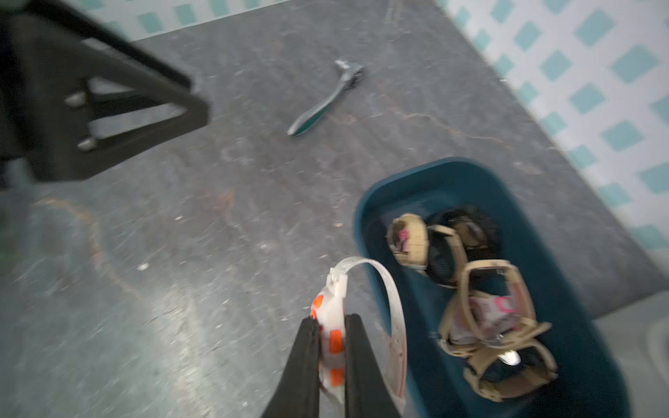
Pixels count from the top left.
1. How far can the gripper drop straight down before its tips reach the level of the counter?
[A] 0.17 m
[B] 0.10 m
[A] 0.17 m
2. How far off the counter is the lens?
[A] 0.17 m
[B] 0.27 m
[B] 0.27 m
